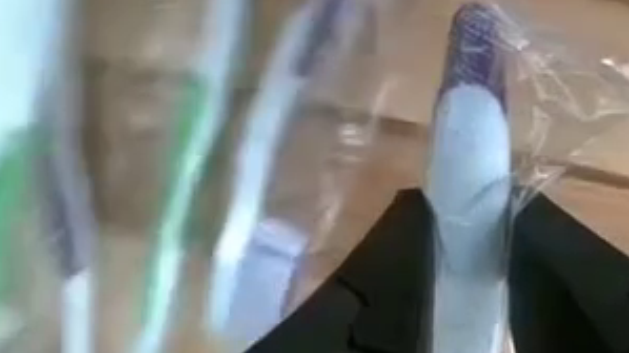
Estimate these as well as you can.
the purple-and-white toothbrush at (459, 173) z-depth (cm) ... 10.0
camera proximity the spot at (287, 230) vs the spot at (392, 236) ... spot at (392, 236)
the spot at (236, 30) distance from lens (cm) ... 11.8
